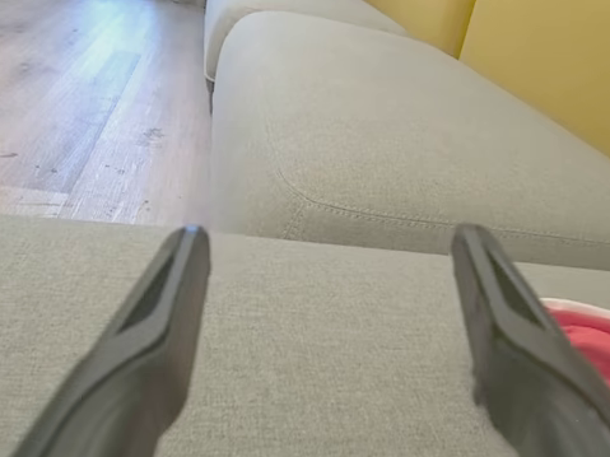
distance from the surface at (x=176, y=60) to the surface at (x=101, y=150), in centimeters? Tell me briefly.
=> distance from the surface at (x=176, y=60) to the surface at (x=101, y=150) is roughly 95.5cm
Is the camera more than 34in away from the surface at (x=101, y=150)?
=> yes
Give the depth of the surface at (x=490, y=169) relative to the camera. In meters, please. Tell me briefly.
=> From the viewpoint of this photo, the surface at (x=490, y=169) is 0.684m away.
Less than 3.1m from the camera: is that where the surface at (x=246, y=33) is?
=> yes
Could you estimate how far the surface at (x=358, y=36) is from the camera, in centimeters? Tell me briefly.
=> Measured from the camera, the surface at (x=358, y=36) is 130.4cm away.
